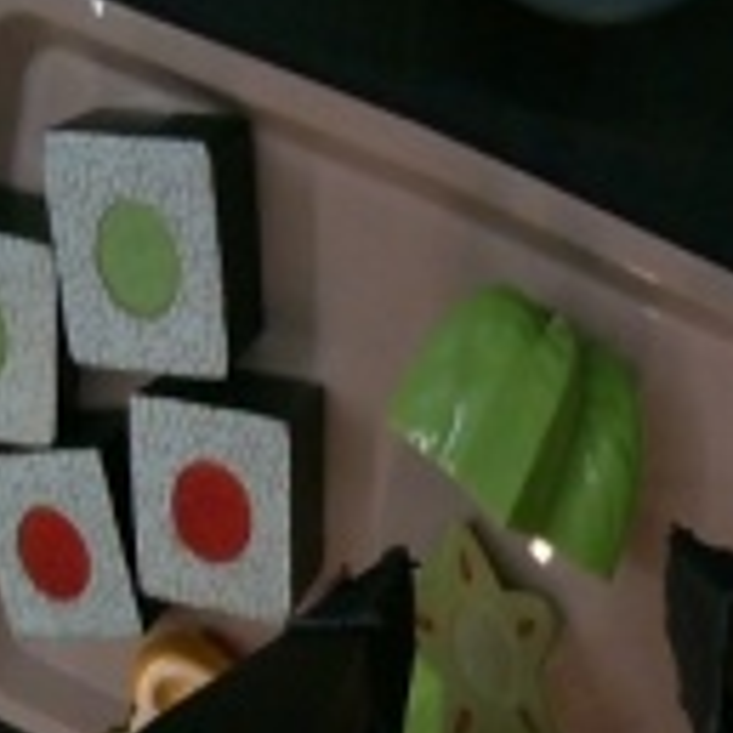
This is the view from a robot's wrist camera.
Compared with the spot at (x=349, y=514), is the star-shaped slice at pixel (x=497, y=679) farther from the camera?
No.

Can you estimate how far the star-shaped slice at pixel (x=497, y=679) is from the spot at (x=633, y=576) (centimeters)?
4.1cm.

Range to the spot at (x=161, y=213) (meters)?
0.195m.

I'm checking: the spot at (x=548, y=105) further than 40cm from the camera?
No.

